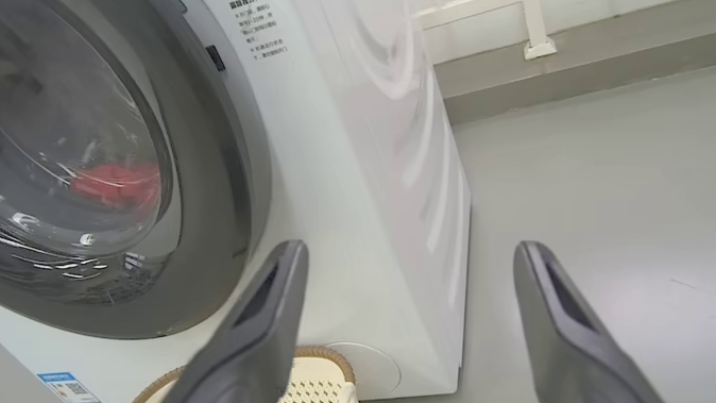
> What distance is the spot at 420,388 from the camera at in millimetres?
617
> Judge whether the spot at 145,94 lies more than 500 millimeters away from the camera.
no
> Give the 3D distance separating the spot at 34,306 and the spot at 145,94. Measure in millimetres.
347
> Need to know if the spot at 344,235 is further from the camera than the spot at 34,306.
no
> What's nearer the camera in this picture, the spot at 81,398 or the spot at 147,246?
spot at 147,246
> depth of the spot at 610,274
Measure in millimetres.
704
